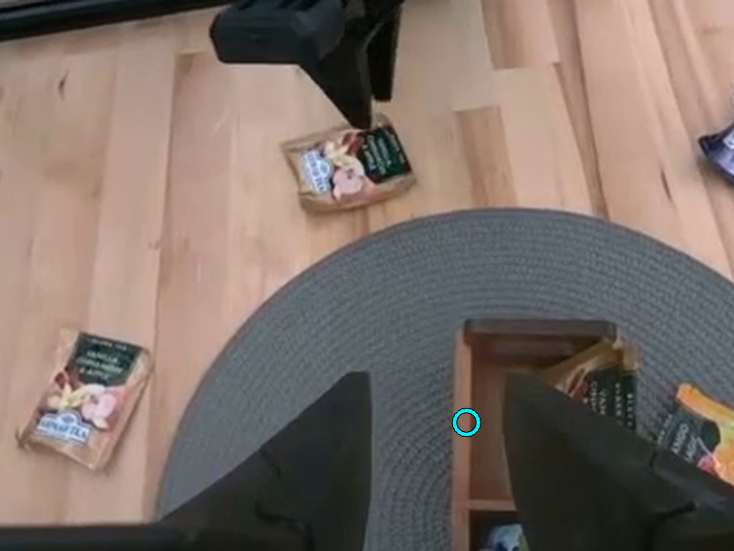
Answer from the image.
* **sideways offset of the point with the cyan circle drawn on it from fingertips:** 0.027 m to the right
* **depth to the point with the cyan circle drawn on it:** 0.289 m
